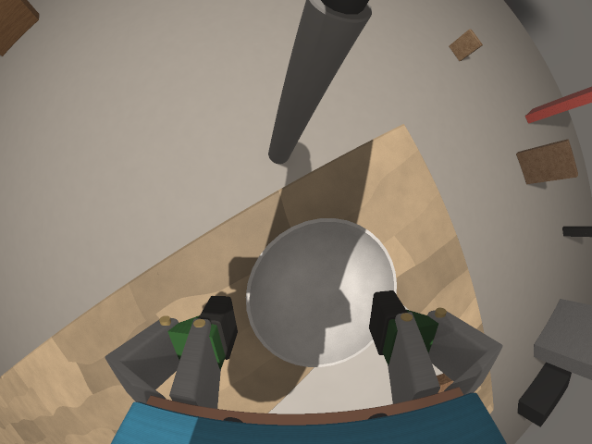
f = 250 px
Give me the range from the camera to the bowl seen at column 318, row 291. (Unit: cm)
23.4 cm
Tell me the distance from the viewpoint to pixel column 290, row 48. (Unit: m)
1.013 m
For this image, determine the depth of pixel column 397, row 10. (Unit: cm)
114.1 cm
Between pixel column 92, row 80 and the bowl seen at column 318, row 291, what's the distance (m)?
1.493 m
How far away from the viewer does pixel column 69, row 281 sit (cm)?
81.7 cm
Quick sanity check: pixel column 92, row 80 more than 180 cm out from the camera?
No
